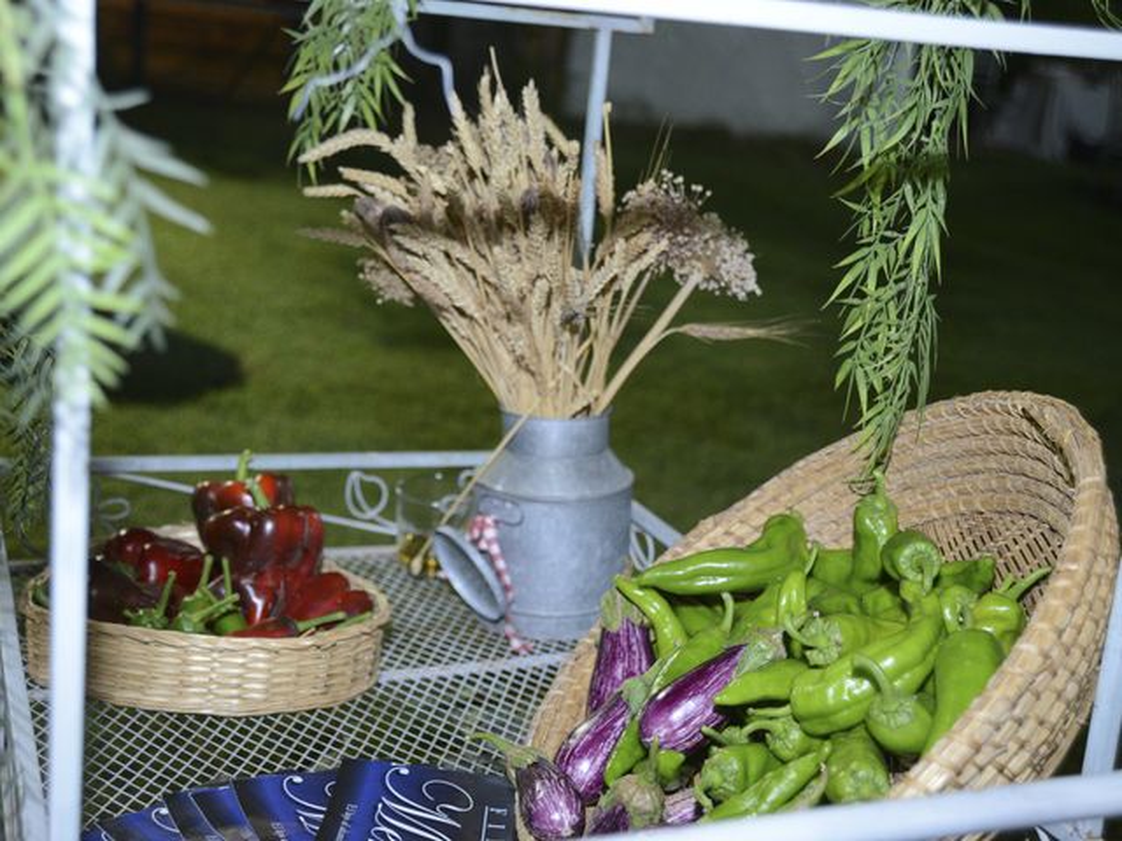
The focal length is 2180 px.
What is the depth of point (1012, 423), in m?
1.749
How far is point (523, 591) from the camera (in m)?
2.093
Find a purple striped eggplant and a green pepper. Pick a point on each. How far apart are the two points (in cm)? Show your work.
Purple striped eggplant: pixel (702, 692), depth ~ 162.4 cm
Green pepper: pixel (735, 563), depth ~ 178.8 cm
Difference across the image ~ 9.4 cm
Depth difference = 178.8 - 162.4 = 16.4 cm
Straight-line distance = sqrt(difference across the image**2 + depth difference**2) = sqrt(9.4**2 + 16.4**2) = 18.9 cm
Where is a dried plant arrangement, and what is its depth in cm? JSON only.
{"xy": [526, 244], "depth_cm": 198.0}
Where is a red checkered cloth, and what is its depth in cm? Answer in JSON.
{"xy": [498, 563], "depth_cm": 208.1}
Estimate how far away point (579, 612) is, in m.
2.105
